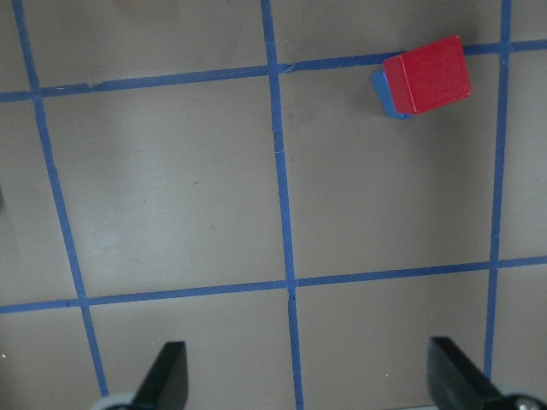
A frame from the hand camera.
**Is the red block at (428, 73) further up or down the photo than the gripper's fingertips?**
In the photo, the red block at (428, 73) appears further up.

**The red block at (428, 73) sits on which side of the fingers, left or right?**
Going by the photo, right.

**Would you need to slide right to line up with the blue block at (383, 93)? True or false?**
True

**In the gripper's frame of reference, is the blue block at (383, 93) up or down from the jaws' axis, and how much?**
Go 5.5 inches up.

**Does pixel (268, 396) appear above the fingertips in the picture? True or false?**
False.

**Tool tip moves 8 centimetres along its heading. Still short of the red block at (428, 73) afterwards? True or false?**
True

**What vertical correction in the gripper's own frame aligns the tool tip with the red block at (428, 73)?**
Shift 5.7 inches up.

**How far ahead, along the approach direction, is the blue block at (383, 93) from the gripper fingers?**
9.7 inches along the approach axis.

